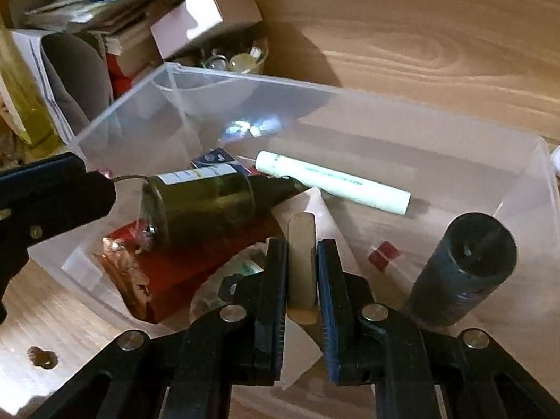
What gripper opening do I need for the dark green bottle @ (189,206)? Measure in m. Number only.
0.038

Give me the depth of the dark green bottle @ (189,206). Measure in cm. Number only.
15.6

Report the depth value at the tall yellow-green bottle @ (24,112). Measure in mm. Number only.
249

